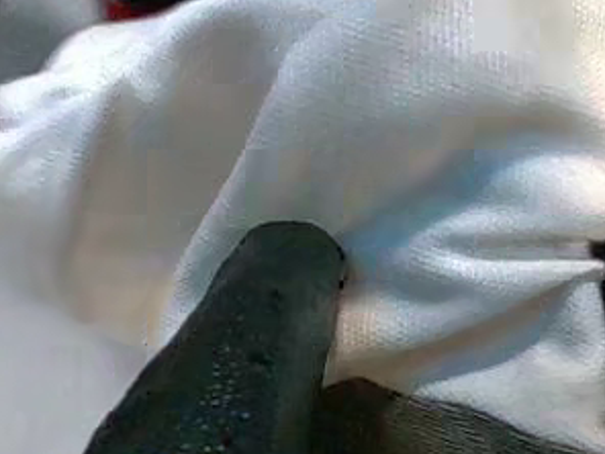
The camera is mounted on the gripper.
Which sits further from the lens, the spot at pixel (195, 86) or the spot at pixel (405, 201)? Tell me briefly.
The spot at pixel (195, 86), it's more distant.
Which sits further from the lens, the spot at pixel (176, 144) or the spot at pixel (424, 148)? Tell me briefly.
The spot at pixel (176, 144), it's more distant.
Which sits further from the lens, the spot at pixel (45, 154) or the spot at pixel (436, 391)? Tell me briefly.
The spot at pixel (45, 154), it's more distant.
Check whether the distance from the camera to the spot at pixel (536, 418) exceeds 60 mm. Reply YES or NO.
YES
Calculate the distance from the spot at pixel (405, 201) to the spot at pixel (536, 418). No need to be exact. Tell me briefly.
Looks like 28 mm.
